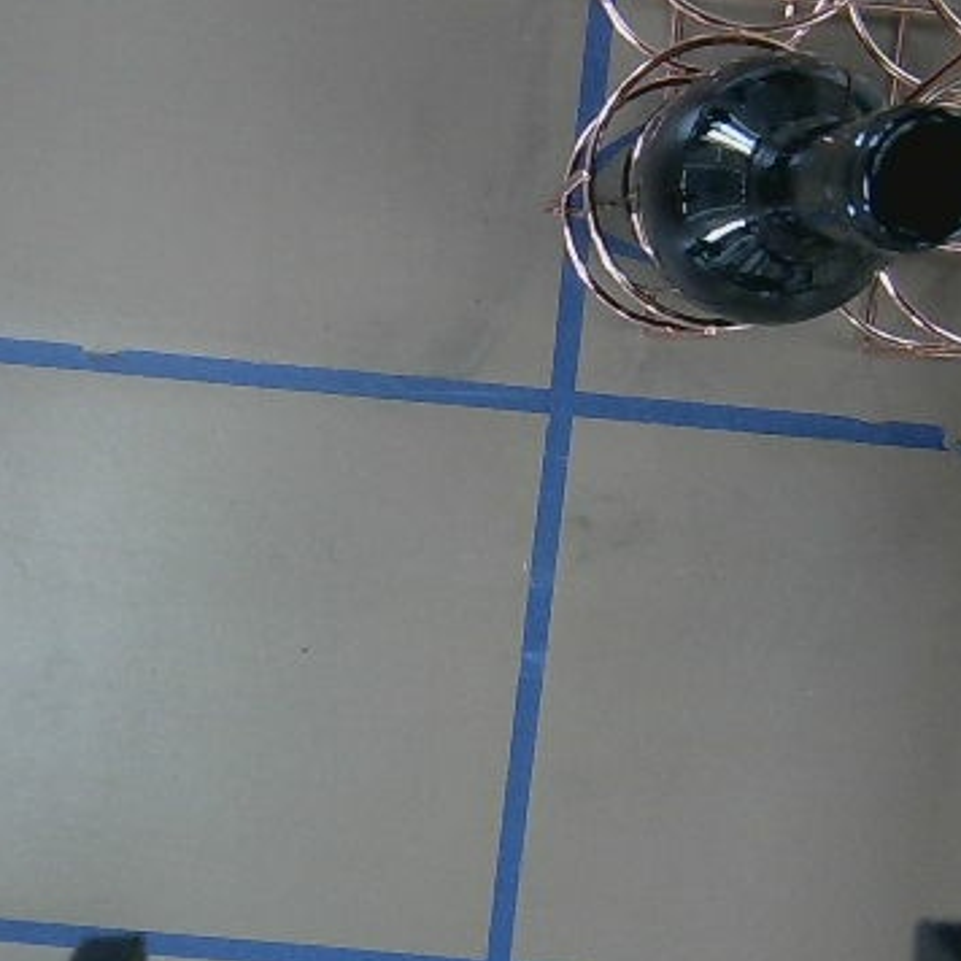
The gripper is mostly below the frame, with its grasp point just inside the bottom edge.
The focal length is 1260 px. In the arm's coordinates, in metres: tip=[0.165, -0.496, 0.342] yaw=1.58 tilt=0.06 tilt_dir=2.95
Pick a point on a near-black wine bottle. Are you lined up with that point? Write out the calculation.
Near-black wine bottle: at (767, 190)
Going straight down, the gripper lands at: (452, 593)
Gap right in the picture ~ 0.071 m
Gap up in the picture ~ 0.120 m
Picture right, in the arm's axes = (cos(yaw), sin(yaw)) = (cos(1.58), sin(1.58)) = (-0.009, 1.000)
Picture up, in the arm's axes = (-sin(yaw), cos(yaw)) = (-1.000, -0.009)
Move = gap right * picture right + gap up * picture up = 0.071 * (-0.009, 1.000) + 0.120 * (-1.000, -0.009) = (-0.121, 0.070) m
New position = tip + move = (0.165, -0.496) + (-0.121, 0.070) = (0.044, -0.426) m
Length of the move = sqrt((-0.121)**2 + 0.070**2) = 0.140 m
Lined up (within 0.02 m)? 0.140 >= 0.02, so no
